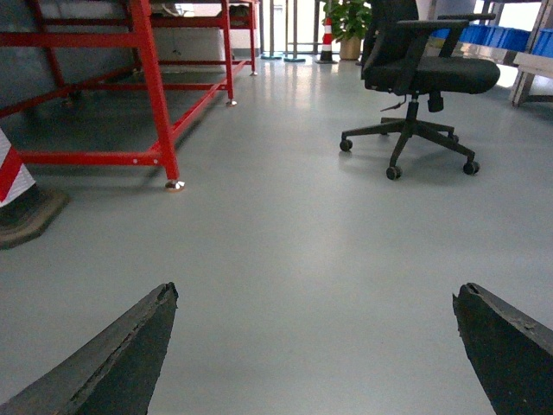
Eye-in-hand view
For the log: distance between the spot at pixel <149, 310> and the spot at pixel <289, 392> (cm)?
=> 68.5 cm
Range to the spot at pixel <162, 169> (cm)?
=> 161.6 cm
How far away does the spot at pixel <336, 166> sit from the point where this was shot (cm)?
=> 164.6 cm
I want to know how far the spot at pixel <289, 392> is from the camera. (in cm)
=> 68.5 cm
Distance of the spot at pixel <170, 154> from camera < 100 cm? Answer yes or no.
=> no
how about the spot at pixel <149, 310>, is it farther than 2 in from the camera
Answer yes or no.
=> yes
